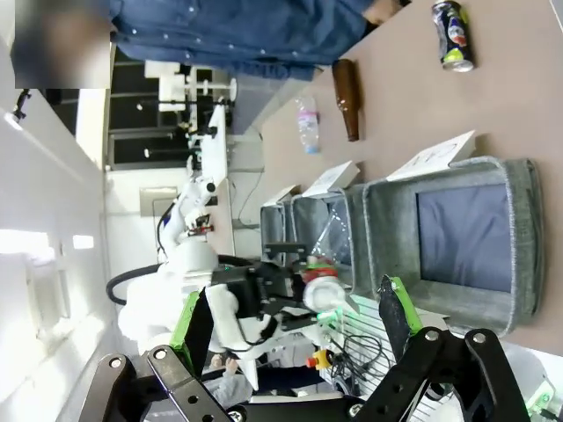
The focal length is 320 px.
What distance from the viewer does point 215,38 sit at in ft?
2.194

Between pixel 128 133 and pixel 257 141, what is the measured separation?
3.664m

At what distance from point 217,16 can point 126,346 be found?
5865 millimetres

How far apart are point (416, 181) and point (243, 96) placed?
428.7 cm

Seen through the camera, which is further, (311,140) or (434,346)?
(311,140)

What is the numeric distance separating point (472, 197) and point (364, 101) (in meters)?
0.348

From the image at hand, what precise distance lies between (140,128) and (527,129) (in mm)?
6643

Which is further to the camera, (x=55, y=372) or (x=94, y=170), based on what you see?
(x=94, y=170)

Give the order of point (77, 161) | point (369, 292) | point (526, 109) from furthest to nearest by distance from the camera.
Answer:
1. point (77, 161)
2. point (369, 292)
3. point (526, 109)

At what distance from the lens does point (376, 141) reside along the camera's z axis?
651 mm

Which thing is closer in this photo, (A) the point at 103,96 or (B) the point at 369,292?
(B) the point at 369,292

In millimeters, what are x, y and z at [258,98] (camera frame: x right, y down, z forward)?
(-300, -1508, 3898)

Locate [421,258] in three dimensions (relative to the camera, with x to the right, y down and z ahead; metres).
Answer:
(0.256, 0.077, 0.545)

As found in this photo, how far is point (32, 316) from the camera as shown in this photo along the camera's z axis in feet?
6.569

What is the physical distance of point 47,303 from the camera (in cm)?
237.3

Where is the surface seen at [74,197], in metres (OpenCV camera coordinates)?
(-2.865, -0.272, 3.784)

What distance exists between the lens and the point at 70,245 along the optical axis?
3.412 meters

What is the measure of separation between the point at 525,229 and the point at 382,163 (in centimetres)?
37.9

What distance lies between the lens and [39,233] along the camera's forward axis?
2479 mm

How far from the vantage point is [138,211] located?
5.704m

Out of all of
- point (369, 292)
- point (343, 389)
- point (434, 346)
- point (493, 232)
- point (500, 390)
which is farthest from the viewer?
point (343, 389)

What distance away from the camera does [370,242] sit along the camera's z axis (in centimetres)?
54.5

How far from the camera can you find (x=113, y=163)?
5.681 m
